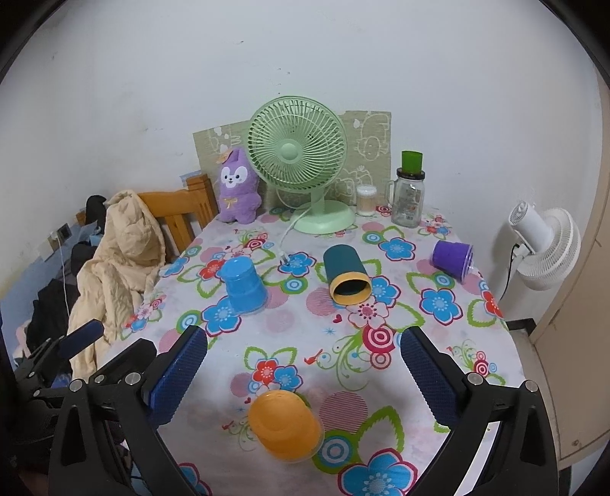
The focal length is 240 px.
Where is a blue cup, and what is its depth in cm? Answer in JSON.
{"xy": [243, 286], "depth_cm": 35.1}
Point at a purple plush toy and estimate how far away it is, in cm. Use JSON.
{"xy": [235, 190], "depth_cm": 61.5}
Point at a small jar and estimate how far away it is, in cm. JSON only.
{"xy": [366, 200], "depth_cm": 59.7}
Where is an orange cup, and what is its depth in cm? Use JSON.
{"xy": [283, 425], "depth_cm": 16.2}
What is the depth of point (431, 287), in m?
0.379
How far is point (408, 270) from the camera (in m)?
0.422
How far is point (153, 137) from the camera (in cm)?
62.2
